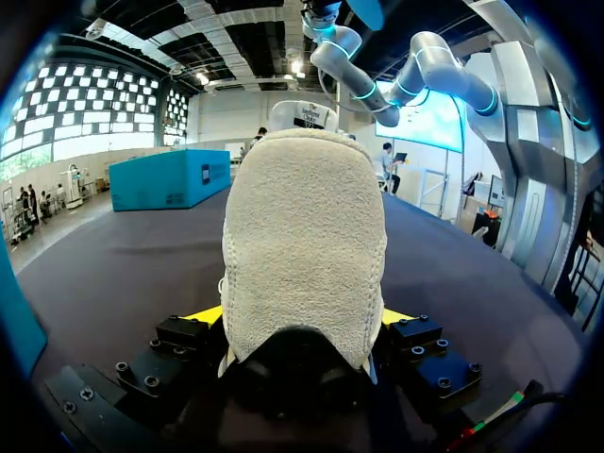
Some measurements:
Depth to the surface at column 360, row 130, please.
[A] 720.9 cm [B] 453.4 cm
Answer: [B] 453.4 cm
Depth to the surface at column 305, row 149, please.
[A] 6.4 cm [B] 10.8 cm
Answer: [A] 6.4 cm
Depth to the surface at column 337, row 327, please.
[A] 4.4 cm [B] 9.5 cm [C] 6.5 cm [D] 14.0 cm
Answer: [C] 6.5 cm
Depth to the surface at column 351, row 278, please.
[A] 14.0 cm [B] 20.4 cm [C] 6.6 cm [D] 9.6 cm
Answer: [C] 6.6 cm
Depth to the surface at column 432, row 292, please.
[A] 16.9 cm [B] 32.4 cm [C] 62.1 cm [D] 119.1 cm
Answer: [A] 16.9 cm
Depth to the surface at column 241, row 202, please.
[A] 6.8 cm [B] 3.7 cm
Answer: [A] 6.8 cm
